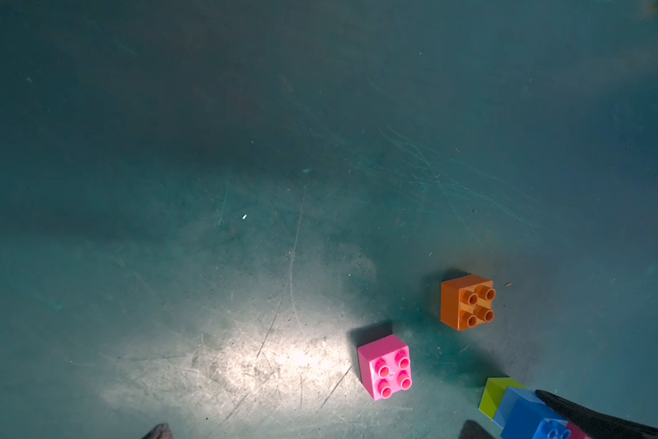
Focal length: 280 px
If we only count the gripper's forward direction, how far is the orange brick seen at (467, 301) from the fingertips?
About 10.7 cm.
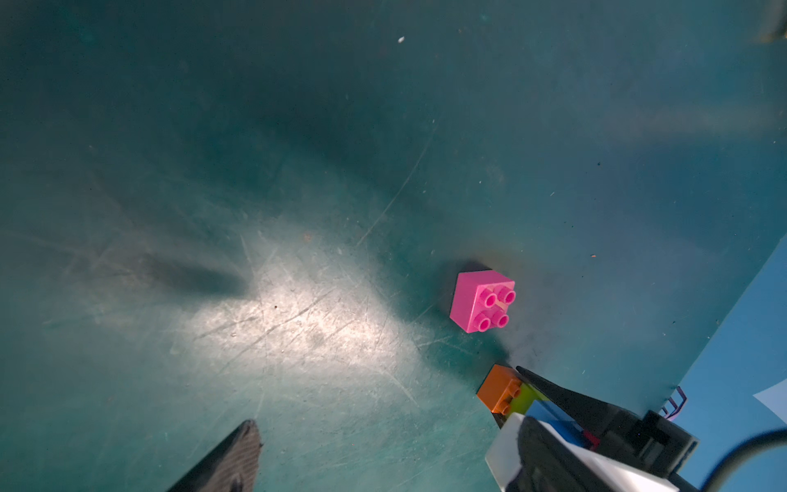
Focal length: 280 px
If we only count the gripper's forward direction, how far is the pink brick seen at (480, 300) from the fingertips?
About 7.7 cm.
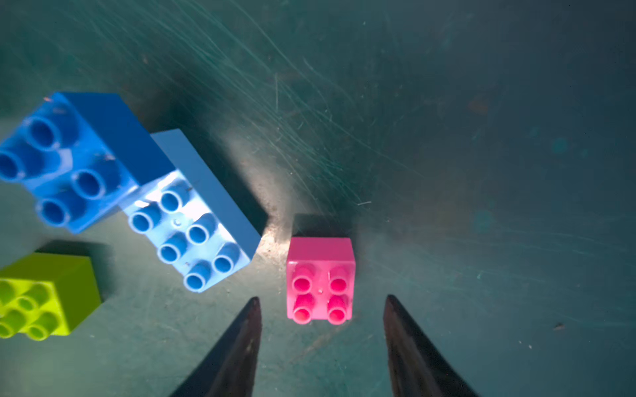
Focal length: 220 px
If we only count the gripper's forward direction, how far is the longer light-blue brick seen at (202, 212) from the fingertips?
About 2.0 cm.
